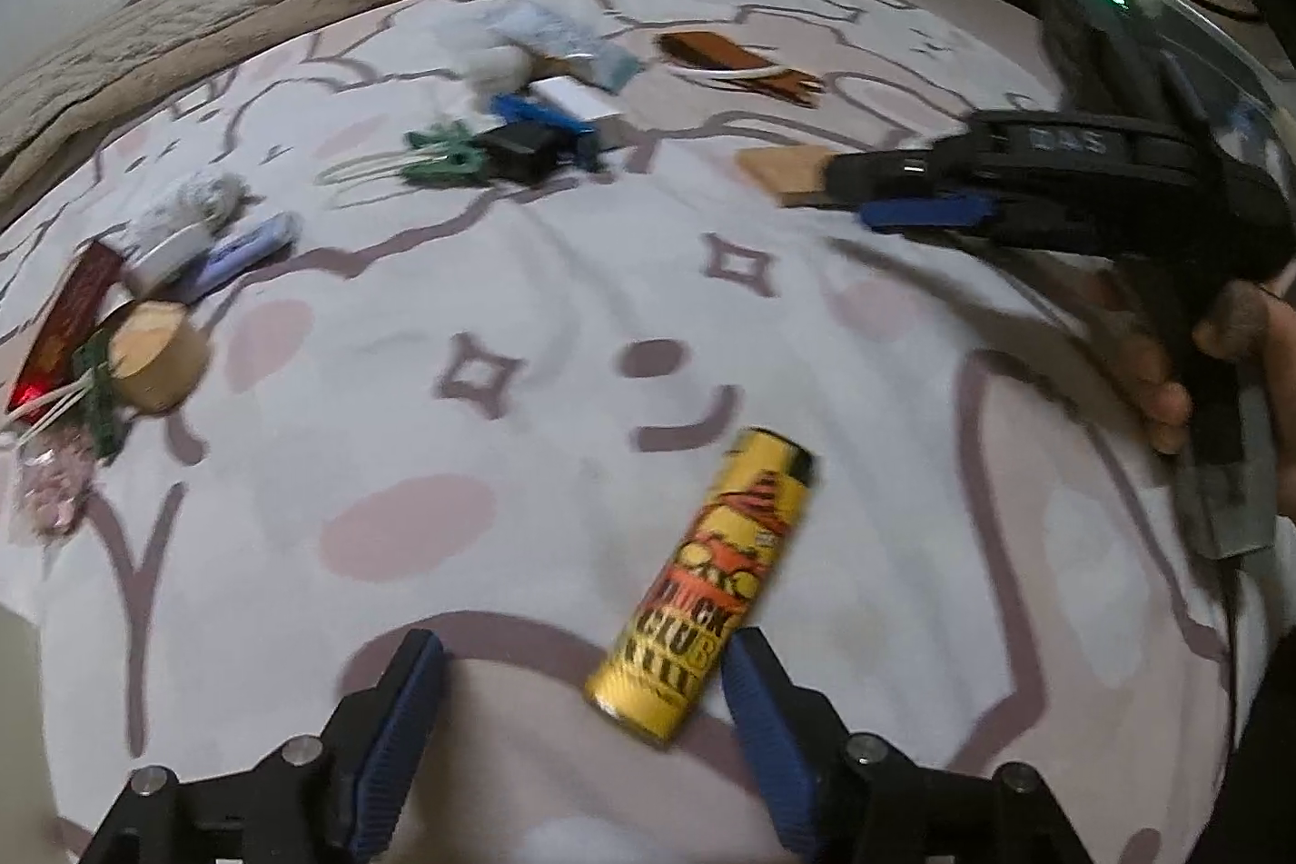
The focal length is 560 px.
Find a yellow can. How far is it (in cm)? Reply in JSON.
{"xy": [703, 591], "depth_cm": 11.7}
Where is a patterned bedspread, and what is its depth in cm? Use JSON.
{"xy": [494, 283], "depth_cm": 18.0}
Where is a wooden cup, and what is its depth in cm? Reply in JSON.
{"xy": [153, 357], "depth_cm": 16.3}
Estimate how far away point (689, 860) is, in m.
0.10
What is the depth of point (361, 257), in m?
0.20
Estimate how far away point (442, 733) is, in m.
0.12
